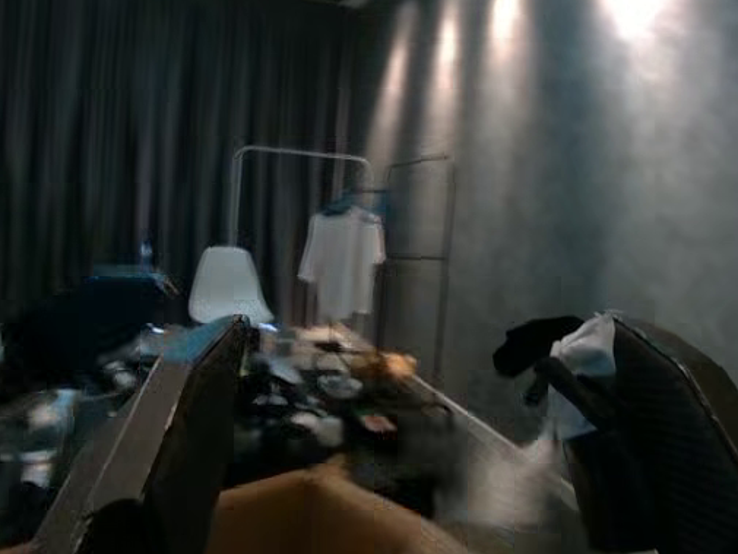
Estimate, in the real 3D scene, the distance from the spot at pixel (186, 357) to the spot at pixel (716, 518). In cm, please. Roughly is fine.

It comes to 7 centimeters.

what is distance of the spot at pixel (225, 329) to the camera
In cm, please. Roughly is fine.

Close to 10 centimeters.

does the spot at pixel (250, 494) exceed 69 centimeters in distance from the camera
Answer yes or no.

No.

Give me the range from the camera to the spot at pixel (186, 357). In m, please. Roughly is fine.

0.09 meters.

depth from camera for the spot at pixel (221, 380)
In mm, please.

Its depth is about 93 millimeters.

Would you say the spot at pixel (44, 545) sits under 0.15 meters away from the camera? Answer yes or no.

Yes.

